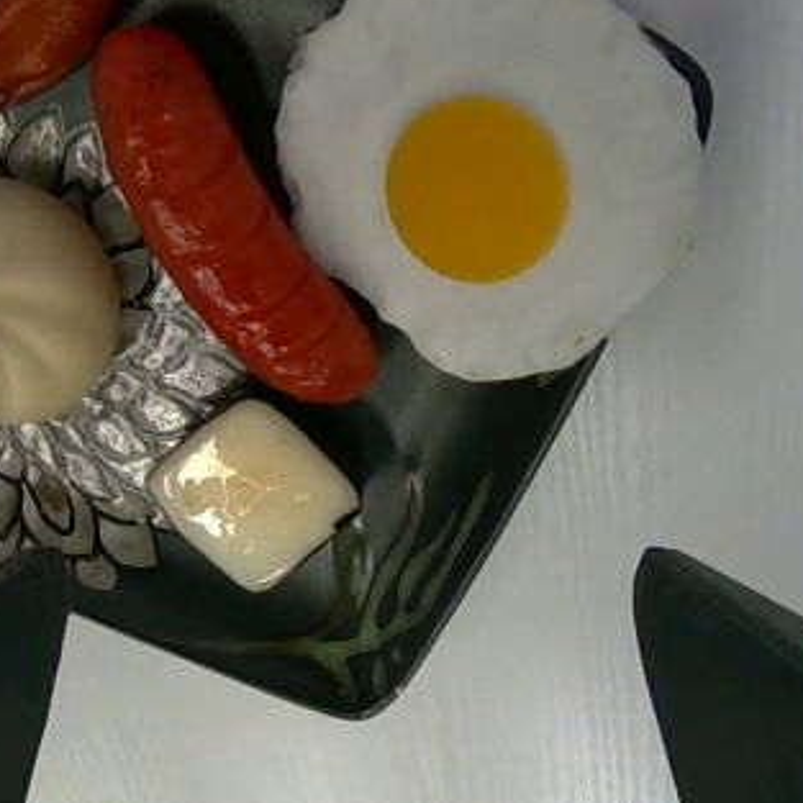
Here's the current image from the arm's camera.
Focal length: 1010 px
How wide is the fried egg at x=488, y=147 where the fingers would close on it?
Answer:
8.7 centimetres
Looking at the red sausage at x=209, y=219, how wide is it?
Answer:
2.7 centimetres
